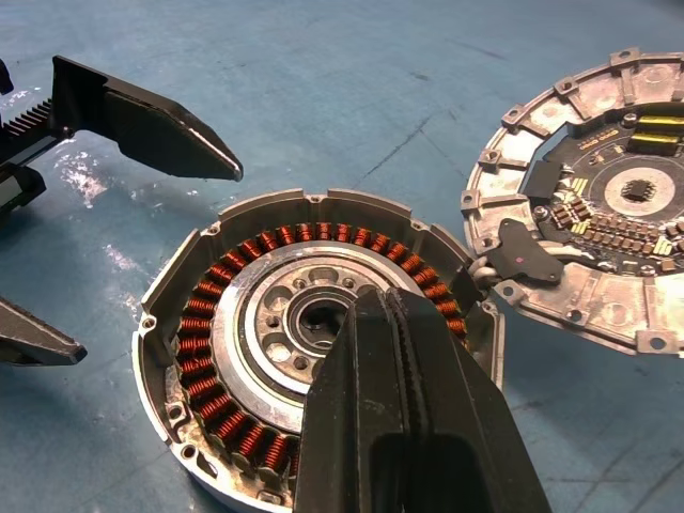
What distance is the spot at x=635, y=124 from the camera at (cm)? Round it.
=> 12 cm, roughly.
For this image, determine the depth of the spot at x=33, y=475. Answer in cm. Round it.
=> Depth: 12 cm.
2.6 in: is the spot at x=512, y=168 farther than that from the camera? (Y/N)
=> Y
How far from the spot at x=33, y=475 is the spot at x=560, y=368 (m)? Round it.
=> About 0.16 m.
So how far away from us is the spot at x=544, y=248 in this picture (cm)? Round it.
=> About 12 cm.
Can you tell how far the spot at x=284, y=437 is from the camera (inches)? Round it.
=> Somewhere near 4 in.
